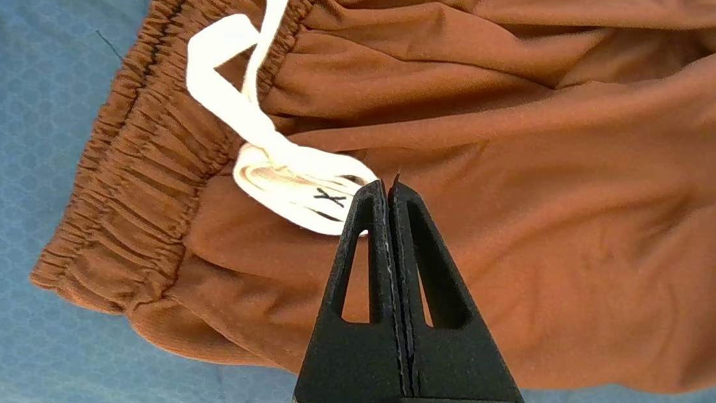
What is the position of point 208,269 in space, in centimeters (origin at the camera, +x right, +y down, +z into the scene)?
(-6.2, 2.8, 17.1)

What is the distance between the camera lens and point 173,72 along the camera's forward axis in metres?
0.162

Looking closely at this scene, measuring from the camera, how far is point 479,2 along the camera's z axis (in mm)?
196

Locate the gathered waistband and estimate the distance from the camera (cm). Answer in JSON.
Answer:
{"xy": [128, 184], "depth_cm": 16.2}

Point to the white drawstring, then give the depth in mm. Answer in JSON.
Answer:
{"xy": [271, 158], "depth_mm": 138}

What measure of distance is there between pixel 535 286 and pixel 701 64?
5.91 inches

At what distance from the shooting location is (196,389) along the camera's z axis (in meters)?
0.196

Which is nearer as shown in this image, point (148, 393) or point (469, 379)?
point (469, 379)

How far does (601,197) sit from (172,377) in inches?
8.91

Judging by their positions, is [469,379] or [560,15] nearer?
[469,379]

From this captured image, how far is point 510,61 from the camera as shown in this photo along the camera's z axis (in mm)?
199

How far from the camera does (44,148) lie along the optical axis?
0.565 ft

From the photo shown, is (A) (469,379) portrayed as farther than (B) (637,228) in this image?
No

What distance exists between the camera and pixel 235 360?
0.169m

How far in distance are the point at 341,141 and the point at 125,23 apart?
103 mm

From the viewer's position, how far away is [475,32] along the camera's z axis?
19.1cm

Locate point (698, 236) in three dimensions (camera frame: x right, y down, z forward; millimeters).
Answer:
(191, 20, 238)

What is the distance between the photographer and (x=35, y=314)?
177 mm

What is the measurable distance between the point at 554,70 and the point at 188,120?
0.173 m
